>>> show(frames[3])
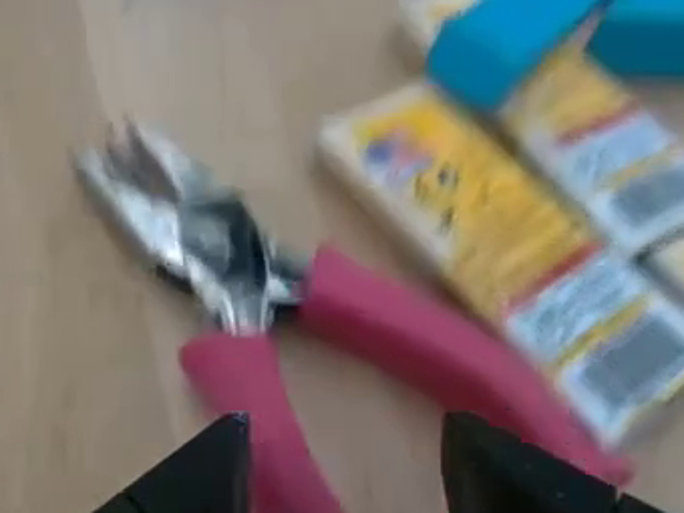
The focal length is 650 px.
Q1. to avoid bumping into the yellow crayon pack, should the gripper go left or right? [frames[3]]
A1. left

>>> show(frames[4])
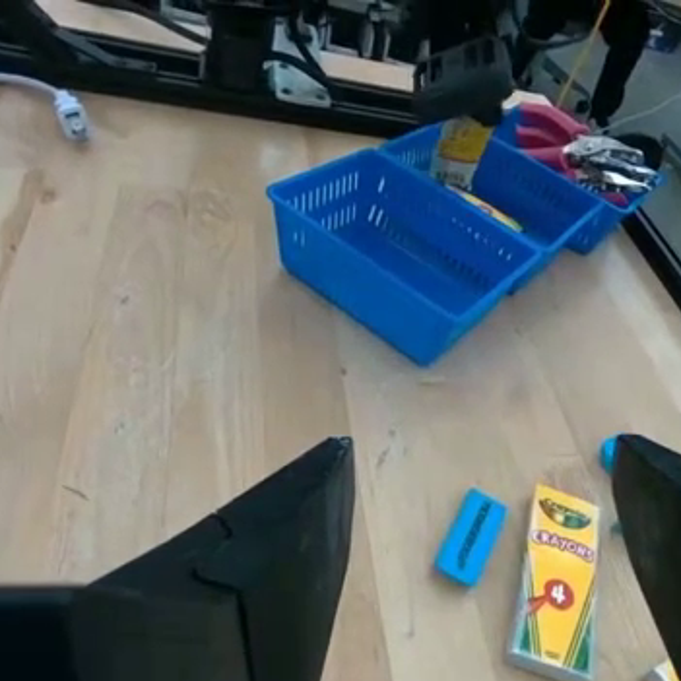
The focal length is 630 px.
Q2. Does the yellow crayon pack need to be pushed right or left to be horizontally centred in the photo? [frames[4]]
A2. left

